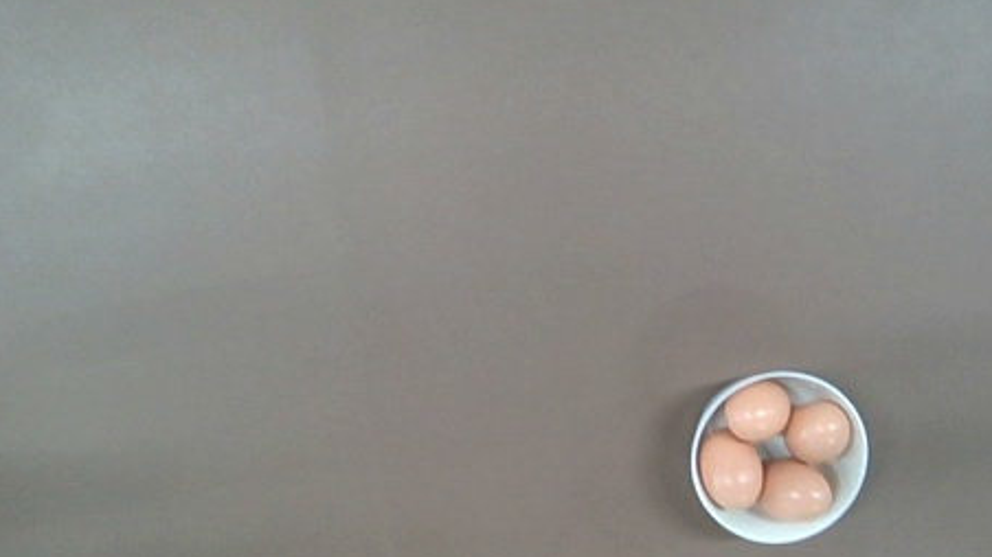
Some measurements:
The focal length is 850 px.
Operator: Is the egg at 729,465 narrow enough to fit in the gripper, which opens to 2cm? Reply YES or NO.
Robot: NO
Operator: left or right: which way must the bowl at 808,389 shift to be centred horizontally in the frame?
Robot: left
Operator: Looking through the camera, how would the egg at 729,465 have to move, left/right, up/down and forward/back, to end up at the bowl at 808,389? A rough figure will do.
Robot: right by 6cm / up by 5cm / forward by 2cm
